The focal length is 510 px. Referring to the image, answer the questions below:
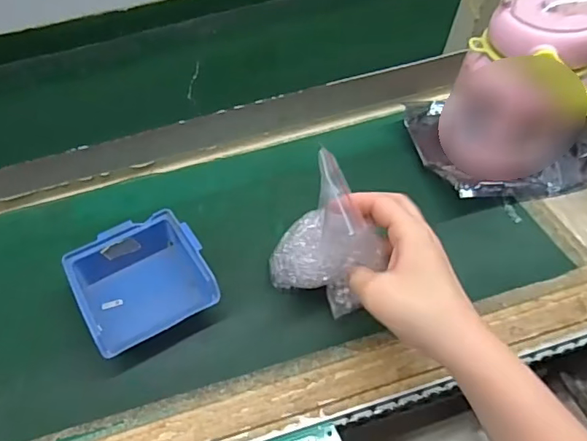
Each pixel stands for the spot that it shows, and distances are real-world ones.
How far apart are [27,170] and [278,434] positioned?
1.075 feet

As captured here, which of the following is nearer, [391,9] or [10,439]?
[10,439]

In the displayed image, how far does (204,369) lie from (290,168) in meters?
0.216

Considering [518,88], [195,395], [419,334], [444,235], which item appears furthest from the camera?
[444,235]

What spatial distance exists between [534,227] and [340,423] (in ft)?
0.829

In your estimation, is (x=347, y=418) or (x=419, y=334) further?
(x=347, y=418)

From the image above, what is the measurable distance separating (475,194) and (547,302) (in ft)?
0.346

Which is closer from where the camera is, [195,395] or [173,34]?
[195,395]

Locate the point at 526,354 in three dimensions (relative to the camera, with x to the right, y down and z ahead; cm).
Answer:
(17.9, 10.4, 43.2)

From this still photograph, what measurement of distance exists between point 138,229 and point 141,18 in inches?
63.18

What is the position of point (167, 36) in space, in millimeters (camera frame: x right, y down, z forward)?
(-479, -693, 1837)

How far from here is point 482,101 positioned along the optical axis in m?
0.467

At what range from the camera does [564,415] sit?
0.324m

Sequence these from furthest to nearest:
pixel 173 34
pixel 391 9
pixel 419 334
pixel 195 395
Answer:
pixel 391 9 → pixel 173 34 → pixel 195 395 → pixel 419 334

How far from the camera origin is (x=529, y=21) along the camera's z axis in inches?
16.90

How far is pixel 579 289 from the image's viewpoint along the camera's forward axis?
1.499 ft

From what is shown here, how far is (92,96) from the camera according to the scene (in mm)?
1866

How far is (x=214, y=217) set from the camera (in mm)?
486

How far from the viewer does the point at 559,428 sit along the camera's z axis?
0.316m

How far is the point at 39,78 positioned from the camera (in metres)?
1.805

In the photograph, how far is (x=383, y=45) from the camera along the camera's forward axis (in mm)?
2316

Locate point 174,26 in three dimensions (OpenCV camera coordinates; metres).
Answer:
(-0.448, -0.726, 1.827)

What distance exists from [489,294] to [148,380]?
0.290 meters
